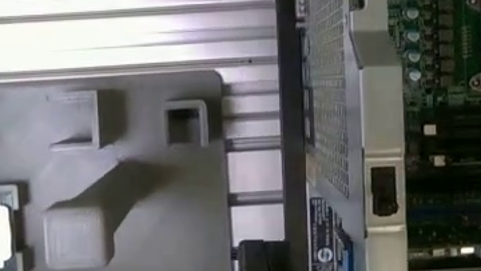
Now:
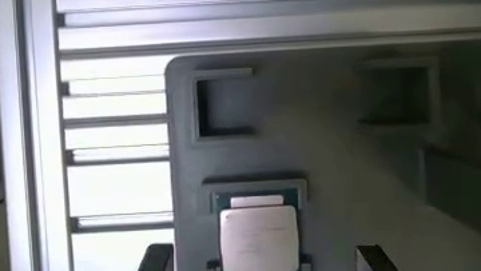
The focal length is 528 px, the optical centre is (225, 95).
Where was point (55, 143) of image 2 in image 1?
out of view
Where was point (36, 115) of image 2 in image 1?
out of view
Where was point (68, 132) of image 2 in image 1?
out of view
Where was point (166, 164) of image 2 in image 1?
out of view
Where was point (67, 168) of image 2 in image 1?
out of view
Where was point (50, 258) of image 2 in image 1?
out of view
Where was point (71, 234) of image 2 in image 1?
out of view
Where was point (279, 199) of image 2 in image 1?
out of view
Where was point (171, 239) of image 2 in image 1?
out of view
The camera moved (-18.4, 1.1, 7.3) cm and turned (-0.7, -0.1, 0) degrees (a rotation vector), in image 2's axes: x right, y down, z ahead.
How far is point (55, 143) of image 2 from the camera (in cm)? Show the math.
Match in image 1: out of view, so can't triangulate
Depth by eye: about 30.1 cm
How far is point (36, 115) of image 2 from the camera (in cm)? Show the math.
Match in image 1: out of view, so can't triangulate
Depth by eye: about 30.3 cm
